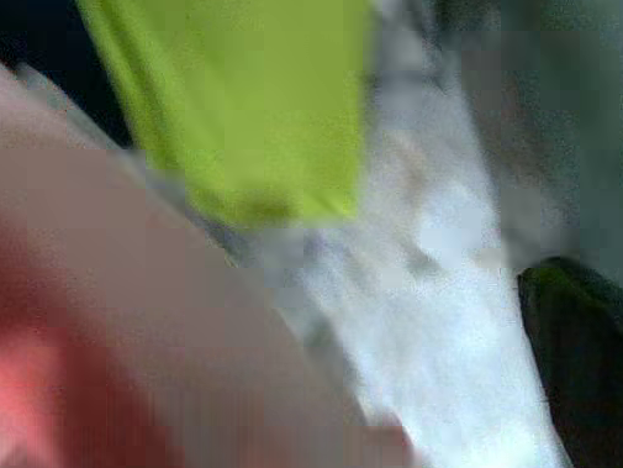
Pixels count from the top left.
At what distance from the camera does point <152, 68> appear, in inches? About 14.4 in.
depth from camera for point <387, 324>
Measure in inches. About 30.5 in.
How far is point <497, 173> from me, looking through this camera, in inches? About 33.3 in.
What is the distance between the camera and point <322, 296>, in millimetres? About 815 mm.
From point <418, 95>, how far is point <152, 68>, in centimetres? About 69.7 cm.
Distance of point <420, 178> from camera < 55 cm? No.
